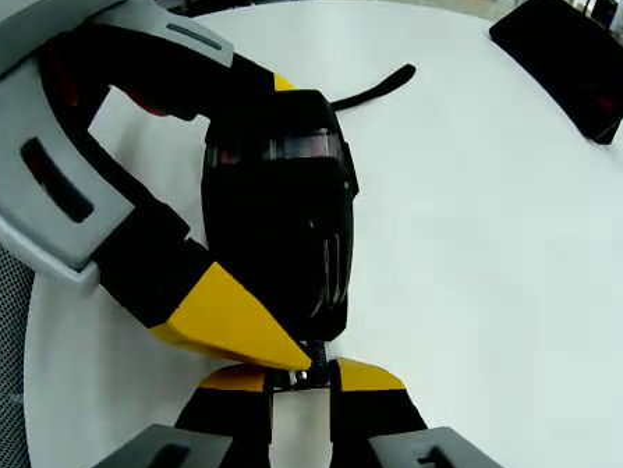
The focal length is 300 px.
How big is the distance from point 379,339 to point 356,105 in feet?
0.58

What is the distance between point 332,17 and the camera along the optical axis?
0.31 metres

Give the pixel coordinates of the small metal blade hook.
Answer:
(303, 373)

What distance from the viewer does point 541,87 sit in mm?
246

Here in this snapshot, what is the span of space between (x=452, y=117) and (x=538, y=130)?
0.10 metres

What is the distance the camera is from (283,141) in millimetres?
82

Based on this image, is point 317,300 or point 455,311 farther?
point 455,311

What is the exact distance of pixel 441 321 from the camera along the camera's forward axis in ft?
0.45

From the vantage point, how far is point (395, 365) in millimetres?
129

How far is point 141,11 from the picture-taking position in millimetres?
80

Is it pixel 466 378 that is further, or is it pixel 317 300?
pixel 466 378

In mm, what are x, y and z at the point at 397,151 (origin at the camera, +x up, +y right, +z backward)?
(57, 61, -193)

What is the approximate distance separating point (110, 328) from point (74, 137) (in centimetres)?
12.4

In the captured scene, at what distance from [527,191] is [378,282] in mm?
134

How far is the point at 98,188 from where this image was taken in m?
0.06

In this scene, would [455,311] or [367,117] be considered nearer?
[455,311]

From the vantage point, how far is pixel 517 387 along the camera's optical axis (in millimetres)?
115

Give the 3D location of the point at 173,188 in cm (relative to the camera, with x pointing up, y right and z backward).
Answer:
(3.0, -9.5, -18.6)
